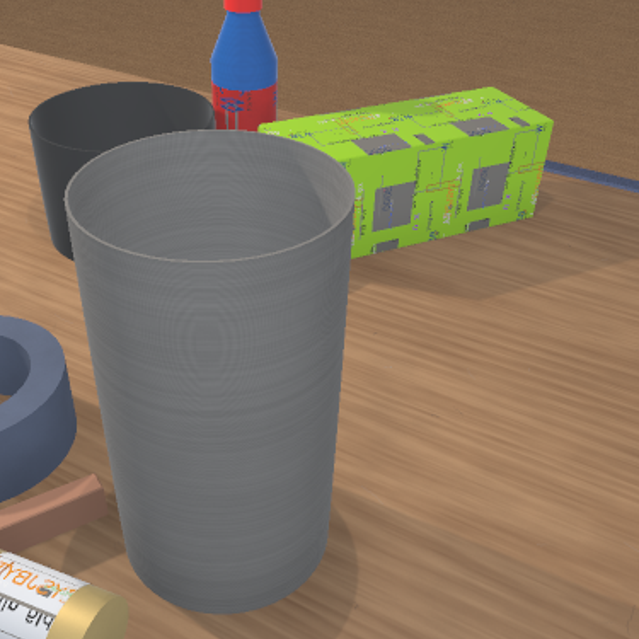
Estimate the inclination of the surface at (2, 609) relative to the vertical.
around 61°
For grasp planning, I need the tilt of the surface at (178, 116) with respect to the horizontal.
around 90°
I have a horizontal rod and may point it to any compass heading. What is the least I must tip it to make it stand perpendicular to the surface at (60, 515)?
around 1°
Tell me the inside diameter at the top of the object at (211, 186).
around 107 mm
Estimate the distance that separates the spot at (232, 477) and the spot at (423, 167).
around 368 mm
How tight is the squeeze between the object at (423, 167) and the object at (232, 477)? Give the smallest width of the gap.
around 198 mm
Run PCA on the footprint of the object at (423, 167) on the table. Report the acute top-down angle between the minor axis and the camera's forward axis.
around 26°
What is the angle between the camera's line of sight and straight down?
around 54°
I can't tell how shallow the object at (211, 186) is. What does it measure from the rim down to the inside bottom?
around 189 mm
